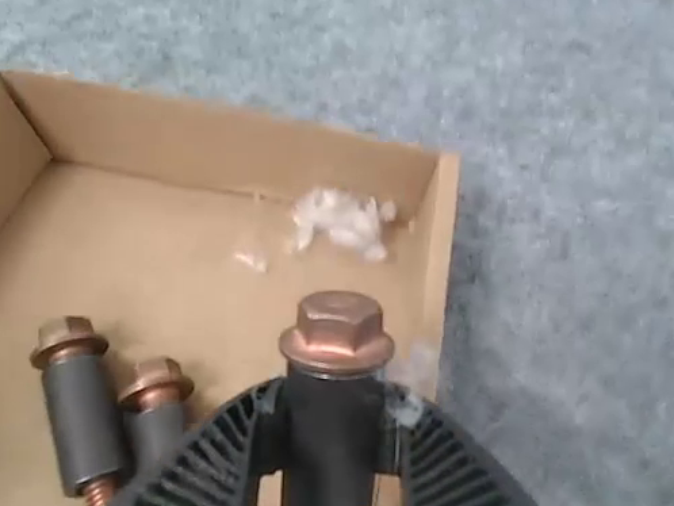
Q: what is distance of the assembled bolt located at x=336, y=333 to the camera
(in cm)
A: The camera sees the assembled bolt located at x=336, y=333 at a depth of 11 cm.
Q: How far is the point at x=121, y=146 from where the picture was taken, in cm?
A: From the viewpoint of this photo, the point at x=121, y=146 is 22 cm away.
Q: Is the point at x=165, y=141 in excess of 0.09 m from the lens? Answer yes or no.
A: yes
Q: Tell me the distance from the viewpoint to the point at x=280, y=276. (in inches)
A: From the lens, the point at x=280, y=276 is about 8 in away.
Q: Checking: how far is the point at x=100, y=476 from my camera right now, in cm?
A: The point at x=100, y=476 is at a depth of 16 cm.
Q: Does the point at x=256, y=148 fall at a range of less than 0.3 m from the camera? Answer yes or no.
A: yes
